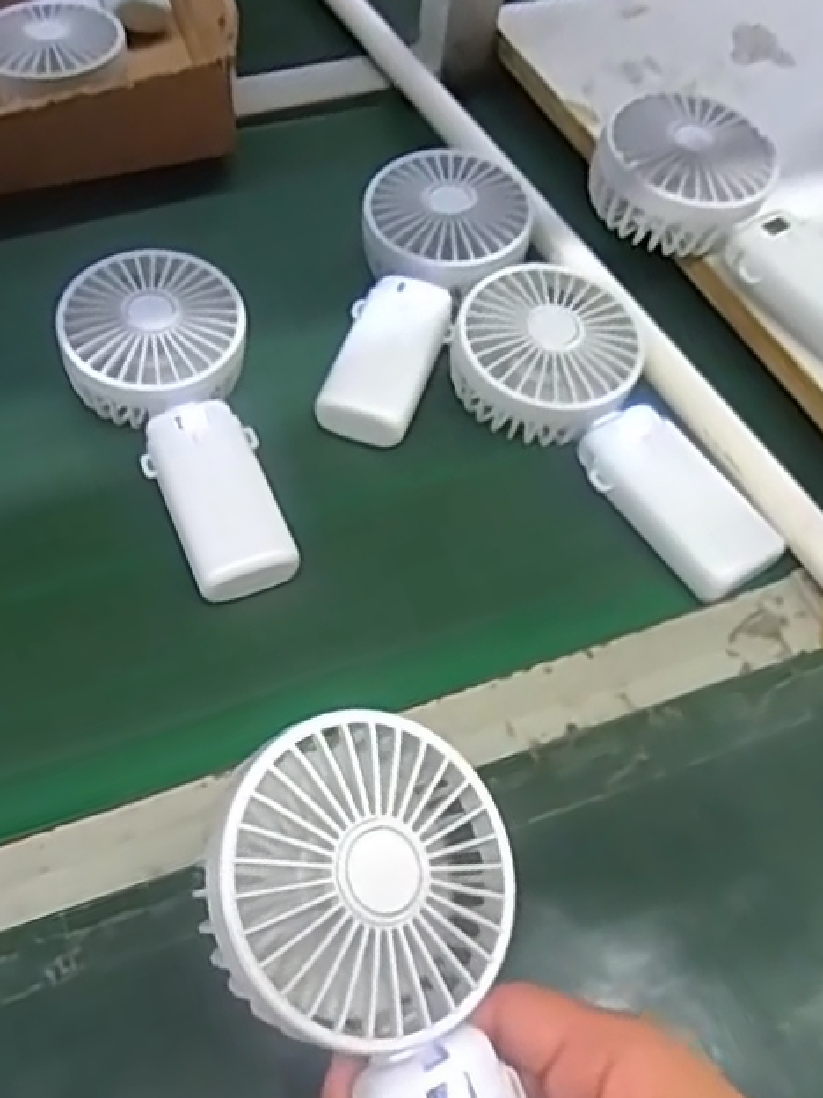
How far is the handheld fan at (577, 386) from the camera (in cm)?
47.3
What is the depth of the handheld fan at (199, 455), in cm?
47.1
